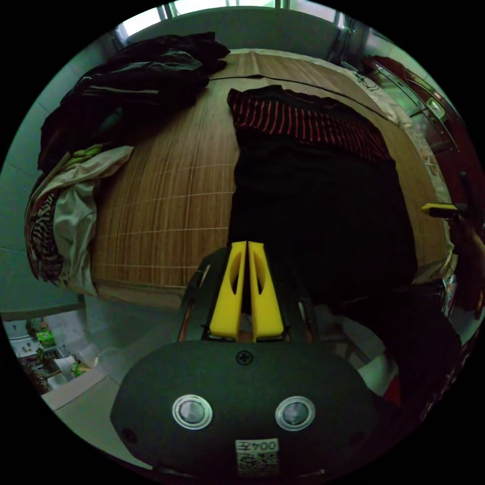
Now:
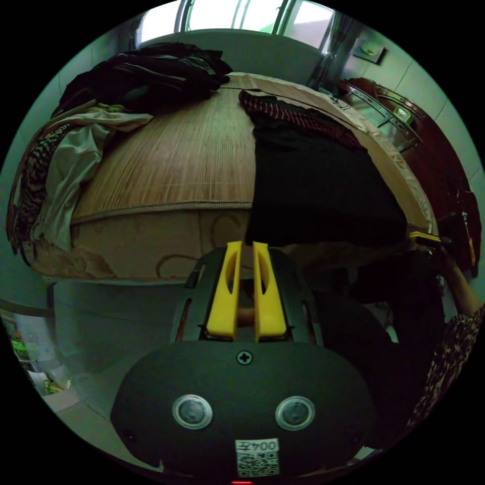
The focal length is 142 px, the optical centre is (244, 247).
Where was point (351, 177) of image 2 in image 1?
[356, 225]
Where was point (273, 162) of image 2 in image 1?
[248, 230]
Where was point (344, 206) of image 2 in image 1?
[325, 279]
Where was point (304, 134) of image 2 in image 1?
[307, 156]
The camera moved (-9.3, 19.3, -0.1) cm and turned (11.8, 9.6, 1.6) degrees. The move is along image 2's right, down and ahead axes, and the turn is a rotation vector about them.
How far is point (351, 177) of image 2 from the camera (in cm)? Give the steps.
In image 1: (356, 225)
Lens distortion: too large to triangulate
Depth by eye ≈ 29.6 cm
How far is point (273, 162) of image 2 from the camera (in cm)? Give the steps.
In image 1: (248, 230)
Lens distortion: too large to triangulate
Depth by eye ≈ 25.3 cm
